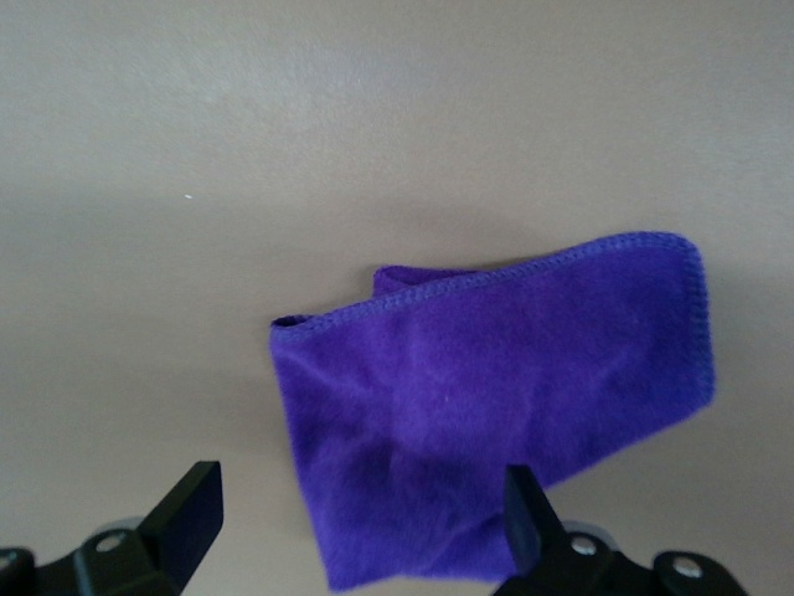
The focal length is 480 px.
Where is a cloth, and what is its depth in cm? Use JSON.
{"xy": [496, 397], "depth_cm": 18.5}
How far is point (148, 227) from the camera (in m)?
0.203
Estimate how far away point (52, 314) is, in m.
0.216
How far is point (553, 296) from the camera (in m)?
0.183
